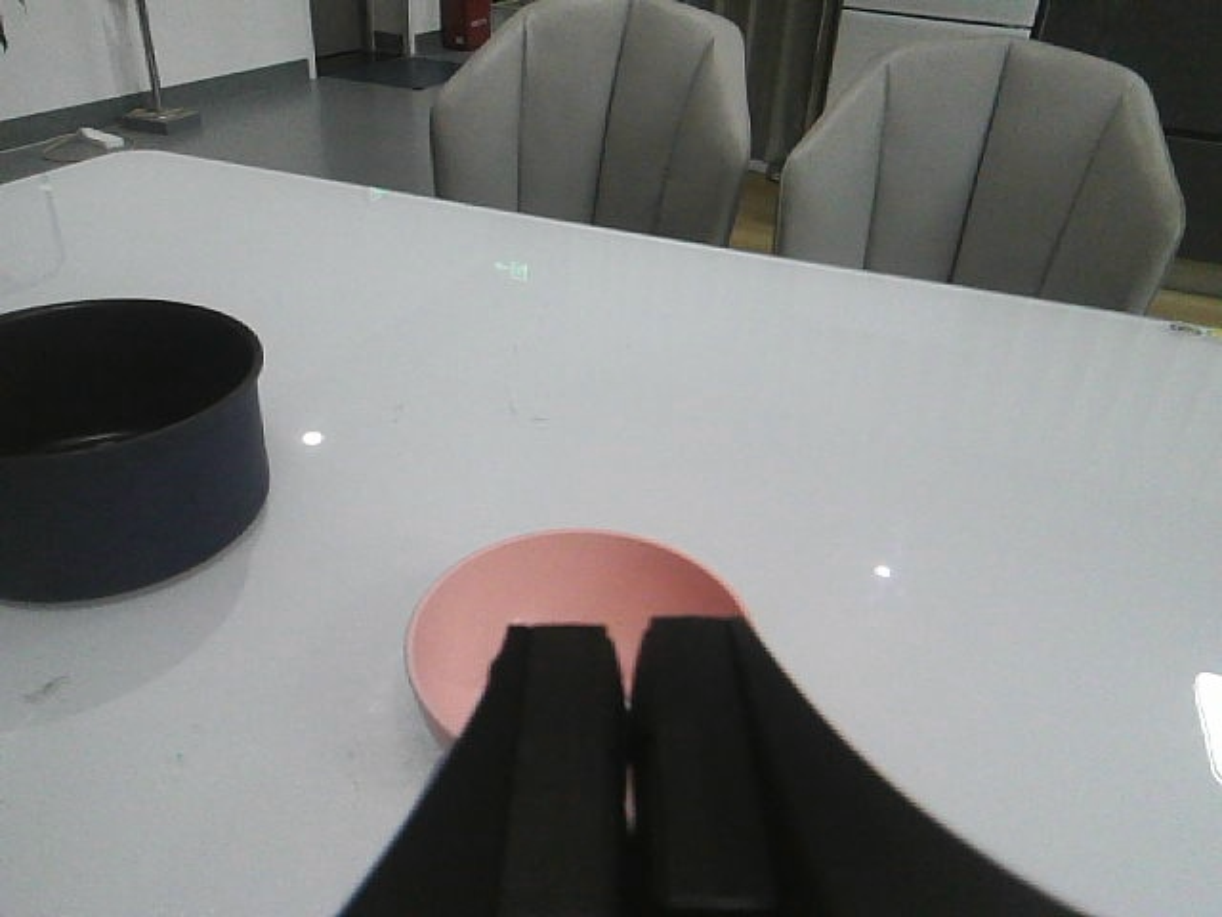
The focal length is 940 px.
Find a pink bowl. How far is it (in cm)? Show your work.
Position in the image: (613, 581)
Opposite edges: (407, 663), (708, 571)
Size in the image = √((708 - 407)² + (663 - 571)²) = 315 px
Actual size ≈ 13.5 cm
Depth = focal length · actual size / size in the image = 940 · 13.5 / 315 = 40.3 cm
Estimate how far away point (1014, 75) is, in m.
1.194
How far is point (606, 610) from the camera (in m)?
0.428
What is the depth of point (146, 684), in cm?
40.7
